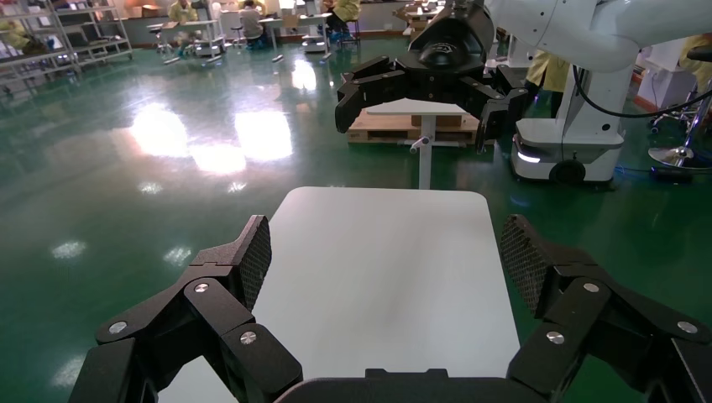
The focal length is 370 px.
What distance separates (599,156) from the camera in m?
1.81

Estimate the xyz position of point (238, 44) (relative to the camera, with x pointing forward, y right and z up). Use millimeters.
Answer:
(5229, -1711, 2318)

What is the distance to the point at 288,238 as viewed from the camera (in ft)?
2.69

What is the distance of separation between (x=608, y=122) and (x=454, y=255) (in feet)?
4.71

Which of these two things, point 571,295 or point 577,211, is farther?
point 577,211

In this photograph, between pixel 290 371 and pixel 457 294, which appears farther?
pixel 457 294

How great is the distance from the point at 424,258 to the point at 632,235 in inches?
54.17

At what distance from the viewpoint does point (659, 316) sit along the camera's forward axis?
9.5 centimetres

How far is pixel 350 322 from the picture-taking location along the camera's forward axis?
0.65 metres

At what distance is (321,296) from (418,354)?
0.681 ft

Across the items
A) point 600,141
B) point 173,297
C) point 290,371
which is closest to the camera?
point 290,371

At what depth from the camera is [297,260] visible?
0.77m

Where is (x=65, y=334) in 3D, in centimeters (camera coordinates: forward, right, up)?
(144.9, -116.9, -51.6)

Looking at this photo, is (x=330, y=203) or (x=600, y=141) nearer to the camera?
(x=330, y=203)

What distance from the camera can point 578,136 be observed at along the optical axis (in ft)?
5.79

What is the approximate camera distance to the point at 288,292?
27.45 inches

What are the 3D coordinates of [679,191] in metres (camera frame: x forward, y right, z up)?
(1.923, 1.715, 0.079)

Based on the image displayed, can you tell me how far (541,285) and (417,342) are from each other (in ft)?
1.75

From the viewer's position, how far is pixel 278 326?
24.99 inches

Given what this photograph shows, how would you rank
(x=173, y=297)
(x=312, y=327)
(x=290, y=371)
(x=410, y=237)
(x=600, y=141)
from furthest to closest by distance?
1. (x=600, y=141)
2. (x=410, y=237)
3. (x=312, y=327)
4. (x=173, y=297)
5. (x=290, y=371)

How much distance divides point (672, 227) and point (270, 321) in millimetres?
1918

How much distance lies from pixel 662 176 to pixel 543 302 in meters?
2.42

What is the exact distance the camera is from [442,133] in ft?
8.05
